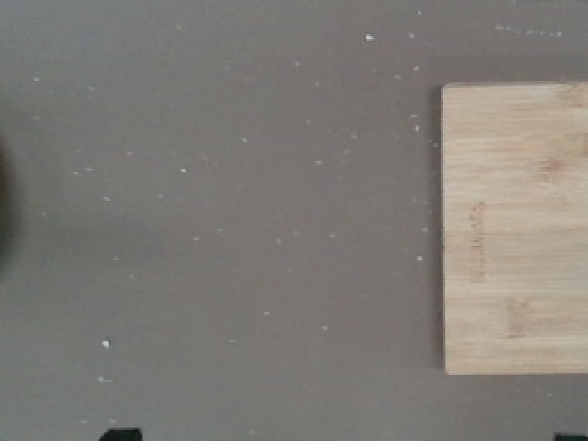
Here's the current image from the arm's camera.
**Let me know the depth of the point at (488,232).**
51.5 cm.

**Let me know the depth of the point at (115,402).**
64.3 cm.

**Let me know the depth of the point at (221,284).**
58.5 cm.

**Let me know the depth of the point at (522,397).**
57.3 cm.

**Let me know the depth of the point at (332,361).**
59.2 cm.

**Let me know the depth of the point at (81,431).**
65.9 cm.

